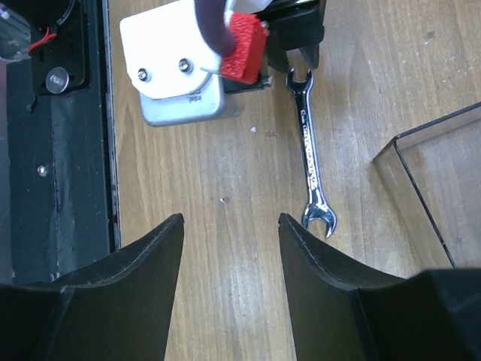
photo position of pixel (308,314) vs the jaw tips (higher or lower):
lower
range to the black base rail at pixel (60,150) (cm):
32
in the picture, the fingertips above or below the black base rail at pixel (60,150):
below
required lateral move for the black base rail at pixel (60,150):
left
